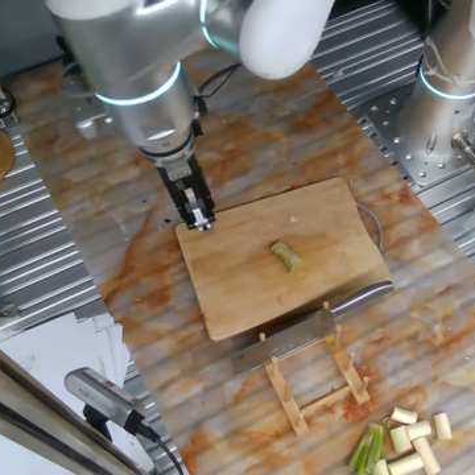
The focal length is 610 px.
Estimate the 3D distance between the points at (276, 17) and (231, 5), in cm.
4.8
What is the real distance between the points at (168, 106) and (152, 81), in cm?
4.2
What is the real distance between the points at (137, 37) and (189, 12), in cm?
5.6
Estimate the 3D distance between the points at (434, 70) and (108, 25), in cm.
64.5
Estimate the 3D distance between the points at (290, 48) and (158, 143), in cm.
20.8
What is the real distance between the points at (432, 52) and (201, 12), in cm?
55.5
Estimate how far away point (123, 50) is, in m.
0.59
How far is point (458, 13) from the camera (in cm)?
94.5
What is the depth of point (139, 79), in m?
0.63
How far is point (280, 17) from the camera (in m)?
0.56
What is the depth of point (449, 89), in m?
1.07
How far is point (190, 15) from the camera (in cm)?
59.9
